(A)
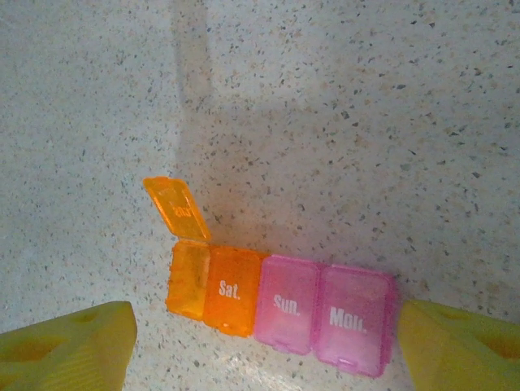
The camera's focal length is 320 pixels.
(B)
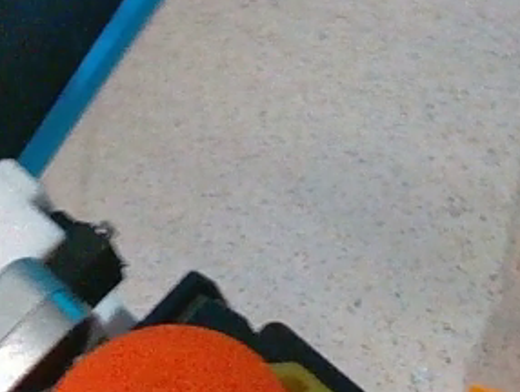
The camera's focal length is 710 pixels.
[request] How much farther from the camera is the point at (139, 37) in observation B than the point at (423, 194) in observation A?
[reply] 61.1 centimetres
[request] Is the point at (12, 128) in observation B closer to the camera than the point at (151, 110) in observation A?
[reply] No
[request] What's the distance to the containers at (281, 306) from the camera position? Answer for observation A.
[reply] 14.1 centimetres
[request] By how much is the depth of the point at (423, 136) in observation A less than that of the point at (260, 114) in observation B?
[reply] 44.4 centimetres
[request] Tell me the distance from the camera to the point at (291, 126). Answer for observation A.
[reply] 17.6 centimetres
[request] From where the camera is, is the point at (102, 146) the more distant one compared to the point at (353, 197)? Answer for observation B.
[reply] Yes
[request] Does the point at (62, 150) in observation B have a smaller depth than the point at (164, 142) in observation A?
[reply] No
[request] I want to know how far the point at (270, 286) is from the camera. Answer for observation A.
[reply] 14.4 centimetres
